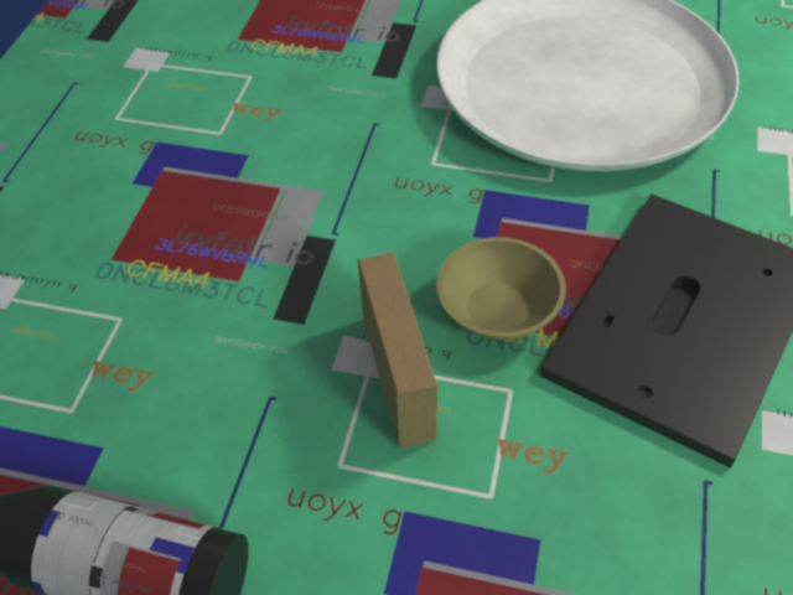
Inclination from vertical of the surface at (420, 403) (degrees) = 0 deg
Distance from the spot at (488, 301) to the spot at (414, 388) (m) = 0.127 meters
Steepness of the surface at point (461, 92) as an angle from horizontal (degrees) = 25 deg
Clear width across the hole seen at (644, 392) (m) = 0.009 meters
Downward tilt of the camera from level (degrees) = 51 deg
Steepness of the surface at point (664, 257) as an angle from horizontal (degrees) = 0 deg
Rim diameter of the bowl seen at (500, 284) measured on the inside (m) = 0.075 meters
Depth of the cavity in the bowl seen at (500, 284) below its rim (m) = 0.022 meters
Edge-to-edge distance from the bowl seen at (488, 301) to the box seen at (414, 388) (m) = 0.025 meters
